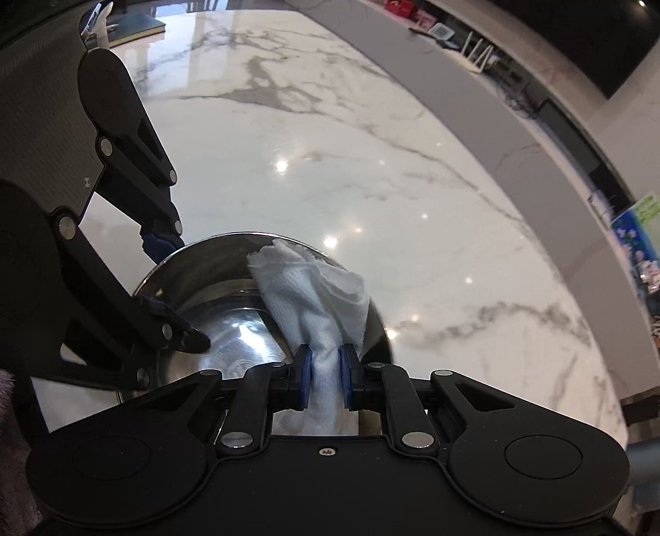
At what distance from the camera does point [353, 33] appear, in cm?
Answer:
The camera is 138.6 cm from point [353, 33].
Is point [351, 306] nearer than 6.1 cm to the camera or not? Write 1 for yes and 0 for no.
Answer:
0
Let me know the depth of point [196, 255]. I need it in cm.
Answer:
Estimated at 13.1 cm.
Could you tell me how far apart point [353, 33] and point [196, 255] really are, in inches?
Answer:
They're about 75.2 in apart.
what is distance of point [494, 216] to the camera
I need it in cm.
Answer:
Close to 36.3 cm.
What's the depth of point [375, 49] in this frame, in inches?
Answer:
It's roughly 52.7 in from the lens.
